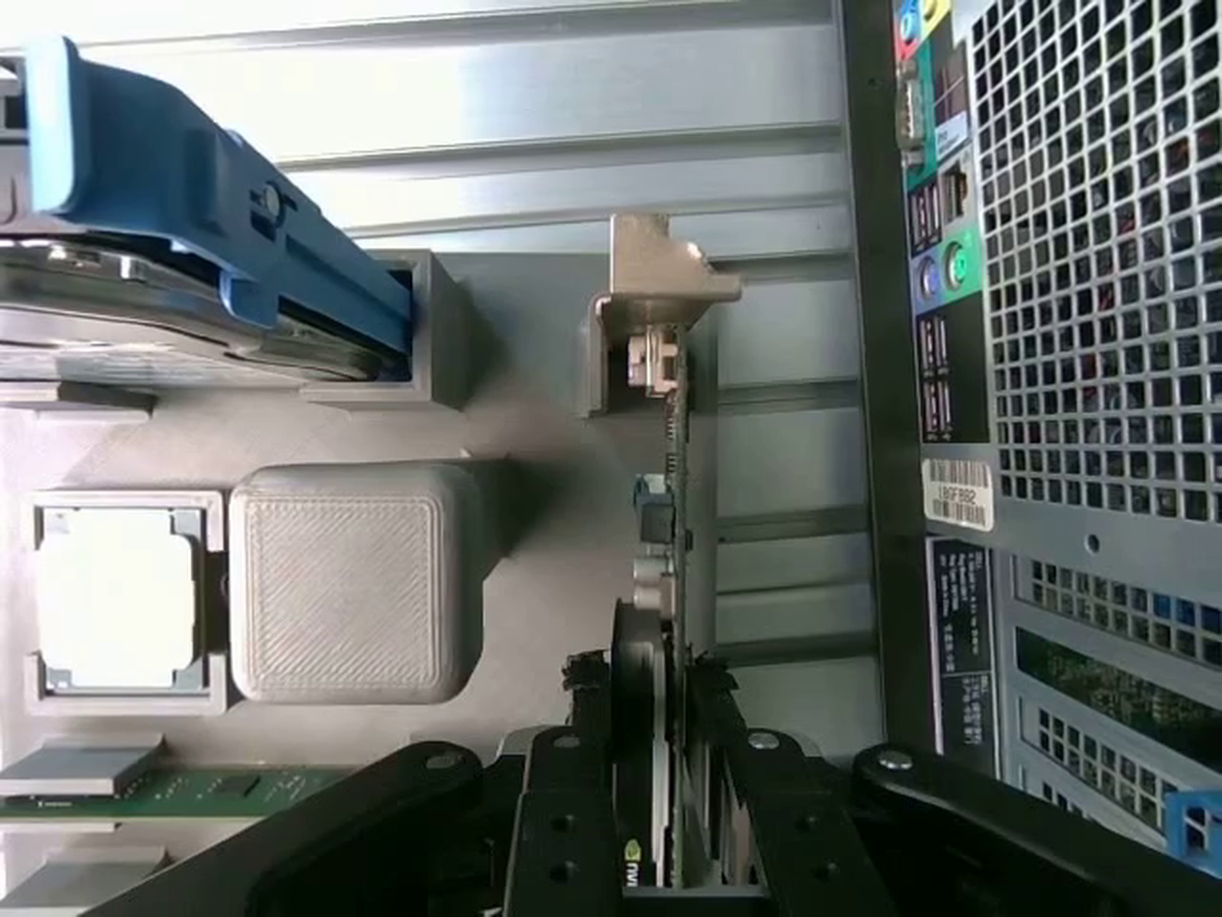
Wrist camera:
- From this photo, how wide is the grey parts holder at (358, 562)?
A. 2.9 cm
B. 1.5 cm
C. 5.9 cm
D. 0.7 cm
- A.
- What distance is the grey parts holder at (358, 562) from the camera at?
A. 19.2 cm
B. 13.0 cm
C. 6.0 cm
D. 8.8 cm
- D.
- What's the distance between the grey parts holder at (358, 562) and the blue clip at (128, 161)?
A. 9.7 cm
B. 3.3 cm
C. 6.8 cm
D. 4.7 cm
- D.
